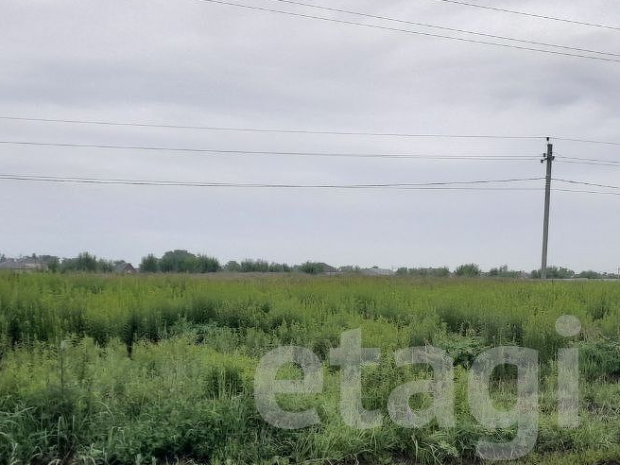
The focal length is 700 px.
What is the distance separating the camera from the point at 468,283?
956 inches

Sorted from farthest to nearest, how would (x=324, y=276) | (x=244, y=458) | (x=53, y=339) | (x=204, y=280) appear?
(x=324, y=276) > (x=204, y=280) > (x=53, y=339) > (x=244, y=458)

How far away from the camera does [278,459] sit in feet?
20.9

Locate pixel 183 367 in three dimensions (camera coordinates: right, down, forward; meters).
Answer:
(-1.38, 1.51, 8.14)

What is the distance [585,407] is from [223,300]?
8038 millimetres

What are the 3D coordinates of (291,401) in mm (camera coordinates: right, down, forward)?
(-171, 1710, 7186)

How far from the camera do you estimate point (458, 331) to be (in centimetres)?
1275

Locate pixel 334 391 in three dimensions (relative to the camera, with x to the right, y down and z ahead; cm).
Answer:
(28, 180, 793)

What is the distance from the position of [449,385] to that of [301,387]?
1.72 m

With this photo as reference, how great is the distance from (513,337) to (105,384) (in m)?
7.11

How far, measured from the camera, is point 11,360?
907 cm

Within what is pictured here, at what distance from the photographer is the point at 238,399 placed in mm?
7170

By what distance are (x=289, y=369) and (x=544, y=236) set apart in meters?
30.9

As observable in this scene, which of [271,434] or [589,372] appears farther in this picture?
[589,372]

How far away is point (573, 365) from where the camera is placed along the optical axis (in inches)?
398

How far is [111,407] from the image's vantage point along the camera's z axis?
738 cm

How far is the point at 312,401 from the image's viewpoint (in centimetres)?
718

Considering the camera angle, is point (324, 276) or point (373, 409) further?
point (324, 276)

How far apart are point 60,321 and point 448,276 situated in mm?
25109

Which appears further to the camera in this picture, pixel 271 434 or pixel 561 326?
pixel 561 326

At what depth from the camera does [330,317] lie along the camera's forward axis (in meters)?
12.7

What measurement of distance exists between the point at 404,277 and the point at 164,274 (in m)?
11.0

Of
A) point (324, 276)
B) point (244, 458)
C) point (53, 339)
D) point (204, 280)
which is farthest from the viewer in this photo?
point (324, 276)
